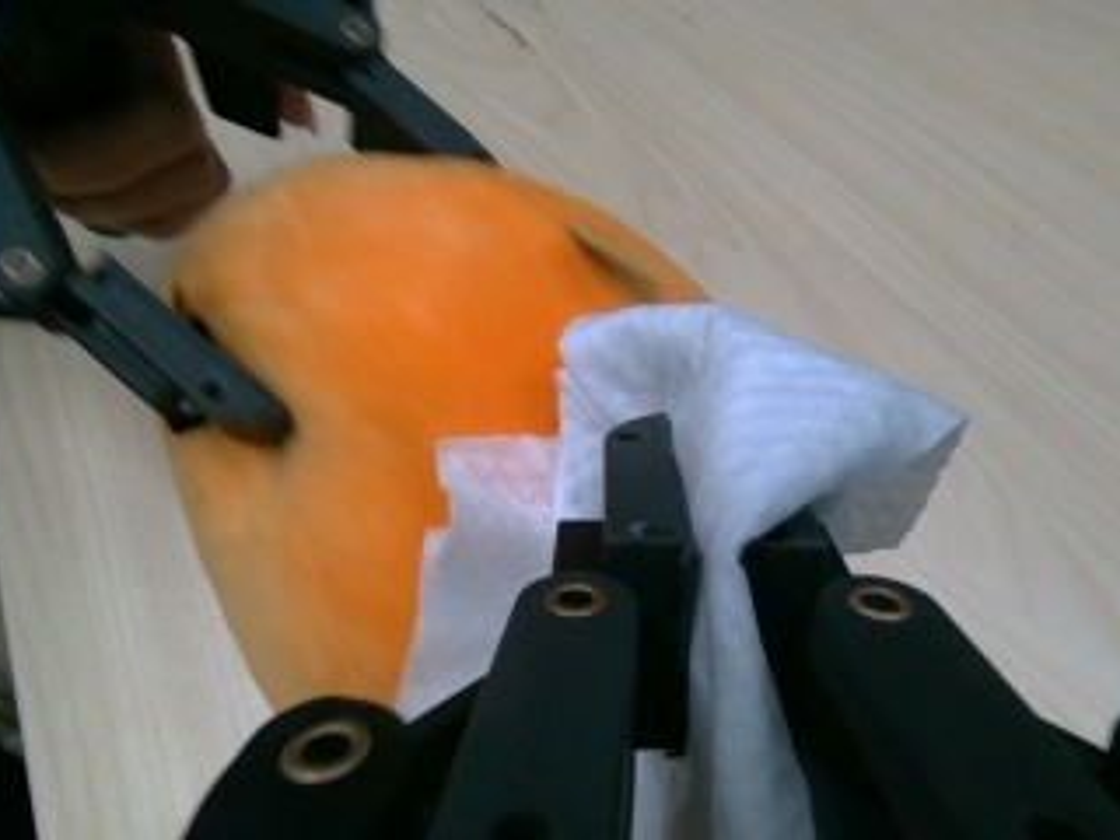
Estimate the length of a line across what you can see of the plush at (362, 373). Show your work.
Actual size ~ 8.8 cm
Opposite edges: (209, 572), (515, 175)
Size in the image = sqrt((515 - 209)**2 + (572 - 175)**2) = 501 px
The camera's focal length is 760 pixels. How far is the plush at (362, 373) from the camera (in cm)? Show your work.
Depth = focal length * actual size / size in the image = 760 * 8.8 / 501 = 13.3 cm
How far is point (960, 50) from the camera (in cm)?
36.1
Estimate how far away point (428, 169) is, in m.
0.134
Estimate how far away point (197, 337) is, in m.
0.109
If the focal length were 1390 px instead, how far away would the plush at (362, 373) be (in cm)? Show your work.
Depth = focal length * actual size / size in the image = 1390 * 8.8 / 501 = 24.4 cm
